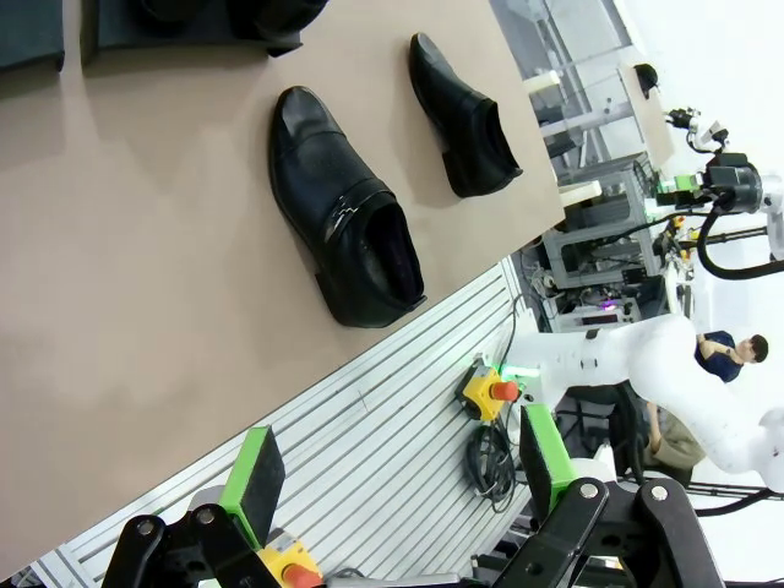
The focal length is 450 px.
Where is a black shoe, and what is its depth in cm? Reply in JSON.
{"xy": [341, 208], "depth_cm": 41.5}
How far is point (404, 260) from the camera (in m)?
0.458
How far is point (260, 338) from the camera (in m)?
0.420
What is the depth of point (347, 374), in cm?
66.2
